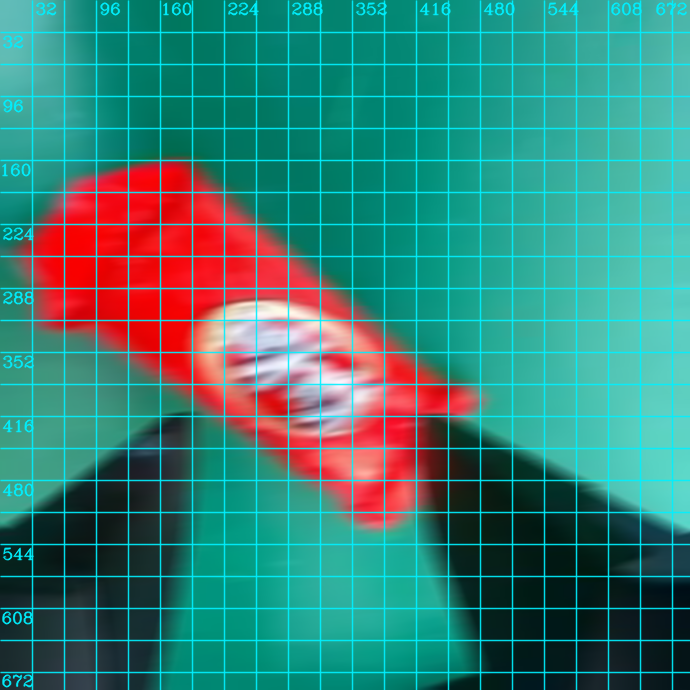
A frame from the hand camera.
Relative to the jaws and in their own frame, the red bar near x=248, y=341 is 1.3cm to the left, 1.4cm up and 1.6cm forward.
